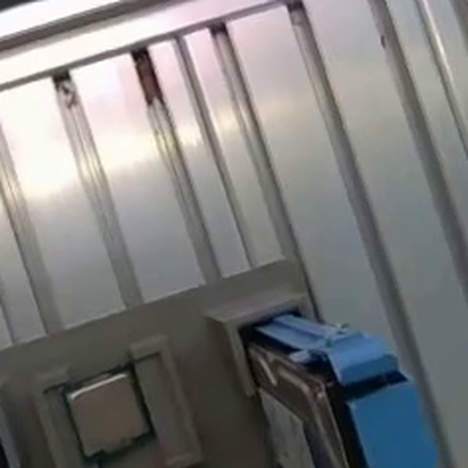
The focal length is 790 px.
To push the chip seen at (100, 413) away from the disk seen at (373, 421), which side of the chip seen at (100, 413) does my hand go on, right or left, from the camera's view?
right

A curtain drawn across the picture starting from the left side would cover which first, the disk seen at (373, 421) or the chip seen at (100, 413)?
the chip

